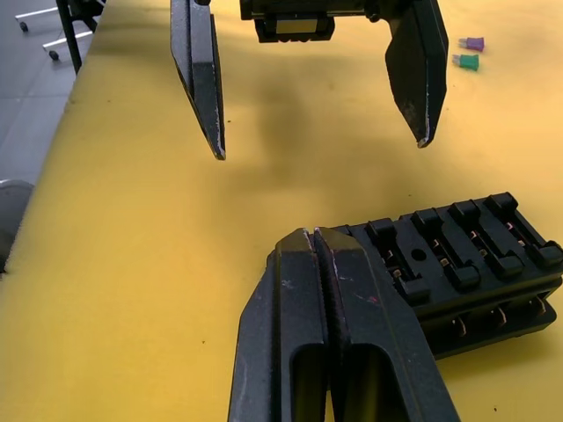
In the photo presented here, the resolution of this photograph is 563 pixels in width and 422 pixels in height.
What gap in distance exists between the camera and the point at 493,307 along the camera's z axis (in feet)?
0.378

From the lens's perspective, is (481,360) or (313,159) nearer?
(481,360)

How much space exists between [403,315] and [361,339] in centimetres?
1.2

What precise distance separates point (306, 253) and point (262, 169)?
0.101 meters

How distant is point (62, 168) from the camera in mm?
169

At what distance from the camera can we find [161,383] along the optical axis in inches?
4.33

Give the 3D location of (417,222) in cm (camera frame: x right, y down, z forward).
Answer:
(5.0, 0.6, 12.6)

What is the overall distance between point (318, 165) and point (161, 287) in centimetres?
9.4

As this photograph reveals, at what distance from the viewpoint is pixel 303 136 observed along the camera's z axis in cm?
18.9

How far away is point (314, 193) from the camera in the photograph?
0.164 meters

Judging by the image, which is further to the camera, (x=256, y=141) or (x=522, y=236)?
(x=256, y=141)

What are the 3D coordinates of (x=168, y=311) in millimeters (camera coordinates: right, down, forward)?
(-41, 38, 124)

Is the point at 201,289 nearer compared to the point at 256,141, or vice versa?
the point at 201,289

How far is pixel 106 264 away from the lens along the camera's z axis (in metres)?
0.135

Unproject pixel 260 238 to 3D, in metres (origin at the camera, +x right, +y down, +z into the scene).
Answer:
(-0.009, 0.013, 0.146)

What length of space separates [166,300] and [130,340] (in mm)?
18

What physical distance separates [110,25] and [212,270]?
23.7 centimetres

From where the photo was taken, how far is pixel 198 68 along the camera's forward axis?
0.411 feet

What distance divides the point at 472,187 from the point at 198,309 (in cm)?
14.3

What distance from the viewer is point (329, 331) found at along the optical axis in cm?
6.4

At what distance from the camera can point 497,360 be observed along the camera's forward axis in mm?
119
